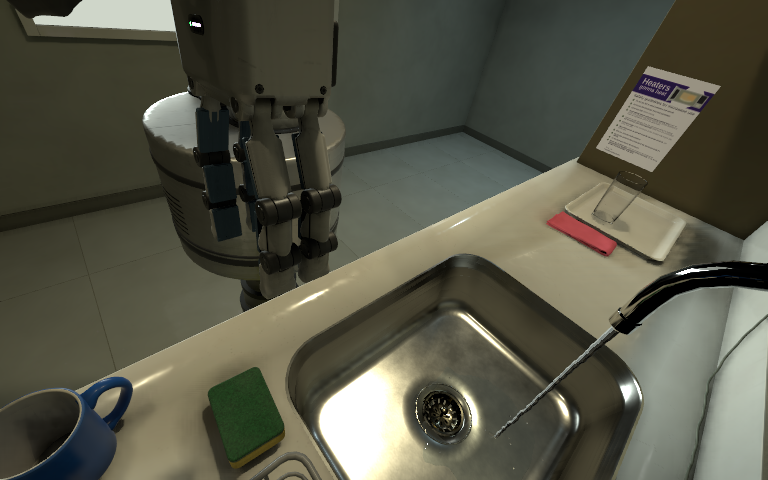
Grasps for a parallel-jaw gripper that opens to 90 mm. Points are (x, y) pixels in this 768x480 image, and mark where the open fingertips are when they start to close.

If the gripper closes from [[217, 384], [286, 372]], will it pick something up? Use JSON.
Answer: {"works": false, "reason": "slips"}

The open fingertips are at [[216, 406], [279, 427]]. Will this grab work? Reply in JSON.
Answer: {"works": false, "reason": "too_narrow"}

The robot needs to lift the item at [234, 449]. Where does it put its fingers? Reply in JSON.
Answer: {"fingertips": [[210, 437], [280, 398]]}

